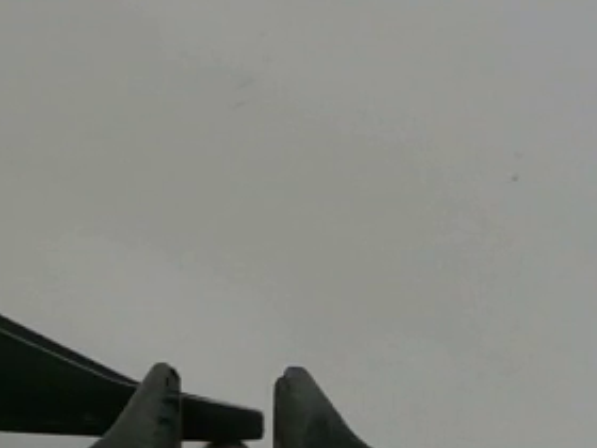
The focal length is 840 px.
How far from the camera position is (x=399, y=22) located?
0.550 meters

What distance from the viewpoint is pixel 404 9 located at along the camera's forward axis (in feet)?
1.817

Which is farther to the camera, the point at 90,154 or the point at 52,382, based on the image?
the point at 90,154

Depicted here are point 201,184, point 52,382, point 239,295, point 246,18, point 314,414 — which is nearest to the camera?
point 314,414

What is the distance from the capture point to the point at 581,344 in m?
0.439

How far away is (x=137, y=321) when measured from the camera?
1.620 feet

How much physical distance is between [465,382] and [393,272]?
74 millimetres

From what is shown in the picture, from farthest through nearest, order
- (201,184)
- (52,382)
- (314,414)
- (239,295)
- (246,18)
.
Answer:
(246,18), (201,184), (239,295), (52,382), (314,414)

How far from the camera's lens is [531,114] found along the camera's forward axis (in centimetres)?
50.2

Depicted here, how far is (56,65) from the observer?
0.595m

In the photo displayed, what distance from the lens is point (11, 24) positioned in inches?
24.46

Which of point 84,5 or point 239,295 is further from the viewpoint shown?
point 84,5

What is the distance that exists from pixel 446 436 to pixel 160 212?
0.721 ft

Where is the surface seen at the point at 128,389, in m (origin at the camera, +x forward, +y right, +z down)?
(0.150, -0.031, 0.030)

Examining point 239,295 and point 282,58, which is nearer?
point 239,295

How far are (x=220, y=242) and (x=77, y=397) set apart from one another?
36.5 centimetres

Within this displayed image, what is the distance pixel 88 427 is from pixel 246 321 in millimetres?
338

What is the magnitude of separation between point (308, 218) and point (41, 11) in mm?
278

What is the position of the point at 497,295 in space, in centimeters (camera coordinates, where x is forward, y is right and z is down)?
(45.9, 10.6, 3.9)

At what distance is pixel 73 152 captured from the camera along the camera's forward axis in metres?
0.558

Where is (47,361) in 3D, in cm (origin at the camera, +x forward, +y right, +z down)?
(13.9, -4.3, 2.3)

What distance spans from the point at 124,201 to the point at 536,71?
0.869 feet

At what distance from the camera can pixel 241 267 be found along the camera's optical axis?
496mm
